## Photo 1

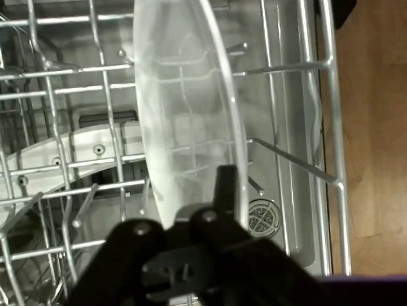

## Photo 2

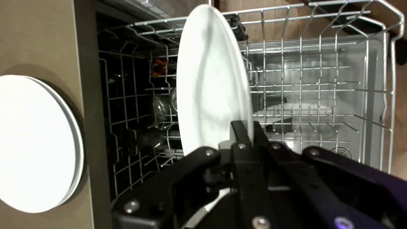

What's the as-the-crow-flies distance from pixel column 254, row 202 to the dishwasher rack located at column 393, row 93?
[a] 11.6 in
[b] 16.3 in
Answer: [b] 16.3 in
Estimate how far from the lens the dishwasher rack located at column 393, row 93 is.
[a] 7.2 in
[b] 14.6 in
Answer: [b] 14.6 in
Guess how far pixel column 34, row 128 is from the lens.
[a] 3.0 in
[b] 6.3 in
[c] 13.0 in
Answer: [c] 13.0 in
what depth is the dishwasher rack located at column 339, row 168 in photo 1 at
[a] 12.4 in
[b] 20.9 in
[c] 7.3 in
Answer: [c] 7.3 in
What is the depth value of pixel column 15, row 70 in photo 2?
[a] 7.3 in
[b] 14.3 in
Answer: [b] 14.3 in
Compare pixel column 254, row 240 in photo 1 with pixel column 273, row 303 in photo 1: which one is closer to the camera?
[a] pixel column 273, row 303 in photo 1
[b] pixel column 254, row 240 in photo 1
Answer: [a] pixel column 273, row 303 in photo 1
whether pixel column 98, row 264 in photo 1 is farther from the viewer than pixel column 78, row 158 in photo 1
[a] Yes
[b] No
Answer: [b] No
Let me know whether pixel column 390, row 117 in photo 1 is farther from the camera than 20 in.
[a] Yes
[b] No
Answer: [a] Yes
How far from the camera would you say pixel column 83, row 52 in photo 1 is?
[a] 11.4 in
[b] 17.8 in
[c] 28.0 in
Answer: [c] 28.0 in
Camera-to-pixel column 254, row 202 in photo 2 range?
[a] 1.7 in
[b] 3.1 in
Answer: [b] 3.1 in
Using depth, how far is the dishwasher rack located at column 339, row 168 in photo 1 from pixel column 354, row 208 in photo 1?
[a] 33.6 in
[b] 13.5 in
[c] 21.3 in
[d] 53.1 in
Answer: [a] 33.6 in
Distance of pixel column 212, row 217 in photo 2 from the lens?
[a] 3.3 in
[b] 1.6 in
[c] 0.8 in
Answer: [a] 3.3 in
